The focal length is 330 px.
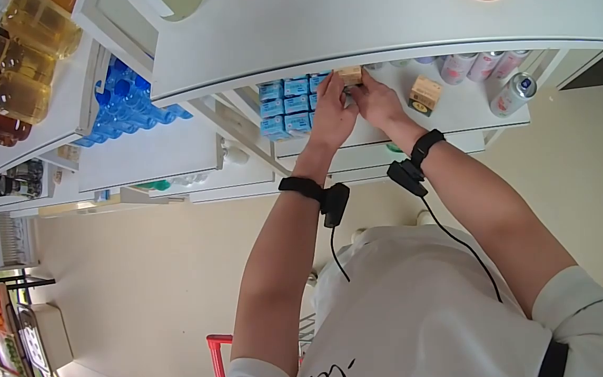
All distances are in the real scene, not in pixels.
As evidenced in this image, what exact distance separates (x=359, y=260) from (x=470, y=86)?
461 mm

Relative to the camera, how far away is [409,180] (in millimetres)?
479

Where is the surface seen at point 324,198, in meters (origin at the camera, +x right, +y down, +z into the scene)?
(0.037, 0.016, 0.517)

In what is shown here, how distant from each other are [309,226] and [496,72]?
0.522m

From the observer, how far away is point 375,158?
53.09 inches

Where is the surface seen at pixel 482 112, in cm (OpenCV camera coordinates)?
(39.0, -16.3, 61.3)

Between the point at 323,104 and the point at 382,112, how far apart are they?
0.101m

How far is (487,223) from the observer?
36.6cm

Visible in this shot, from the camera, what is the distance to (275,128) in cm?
65.0

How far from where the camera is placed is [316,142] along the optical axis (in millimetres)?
515

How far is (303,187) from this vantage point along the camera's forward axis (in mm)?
495

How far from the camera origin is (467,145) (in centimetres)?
99.6

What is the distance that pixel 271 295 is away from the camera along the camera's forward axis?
407mm

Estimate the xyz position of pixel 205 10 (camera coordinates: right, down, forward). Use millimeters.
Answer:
(-119, -195, 318)

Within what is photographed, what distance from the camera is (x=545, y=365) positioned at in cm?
16.8
